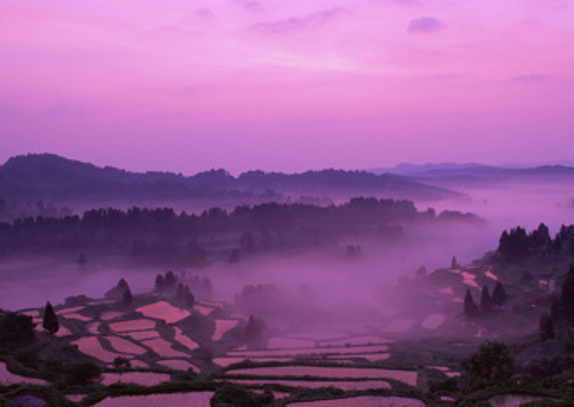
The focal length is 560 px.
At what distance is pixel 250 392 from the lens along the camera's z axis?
3446cm

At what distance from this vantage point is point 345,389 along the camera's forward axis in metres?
37.7

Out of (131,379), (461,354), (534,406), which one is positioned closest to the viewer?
(534,406)

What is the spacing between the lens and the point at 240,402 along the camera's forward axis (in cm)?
3291

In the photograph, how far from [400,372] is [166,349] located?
35658mm

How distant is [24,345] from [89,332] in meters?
17.2

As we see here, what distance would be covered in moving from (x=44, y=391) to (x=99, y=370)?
7.50m

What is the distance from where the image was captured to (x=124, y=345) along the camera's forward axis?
69854 millimetres

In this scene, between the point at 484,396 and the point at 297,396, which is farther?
the point at 297,396

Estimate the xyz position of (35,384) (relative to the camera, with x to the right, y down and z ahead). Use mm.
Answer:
(-15556, 11401, 36146)

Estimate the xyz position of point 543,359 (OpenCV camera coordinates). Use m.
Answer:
(26.25, 15.98, 54.02)

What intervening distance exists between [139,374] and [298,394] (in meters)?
14.4

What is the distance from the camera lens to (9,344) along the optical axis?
57.8m

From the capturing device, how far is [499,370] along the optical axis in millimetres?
37072

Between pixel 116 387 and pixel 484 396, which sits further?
pixel 116 387

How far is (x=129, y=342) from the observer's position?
72.2m

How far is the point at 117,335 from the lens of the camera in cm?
7609

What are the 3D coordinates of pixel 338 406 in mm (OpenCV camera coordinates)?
(3002, 11573, 31071)

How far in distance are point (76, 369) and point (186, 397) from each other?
34.9ft

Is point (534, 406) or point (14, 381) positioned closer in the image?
point (534, 406)

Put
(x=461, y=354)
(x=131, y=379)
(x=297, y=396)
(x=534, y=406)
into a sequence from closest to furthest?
(x=534, y=406), (x=297, y=396), (x=131, y=379), (x=461, y=354)

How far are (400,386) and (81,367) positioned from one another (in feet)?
73.5

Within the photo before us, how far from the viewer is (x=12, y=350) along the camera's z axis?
5617cm
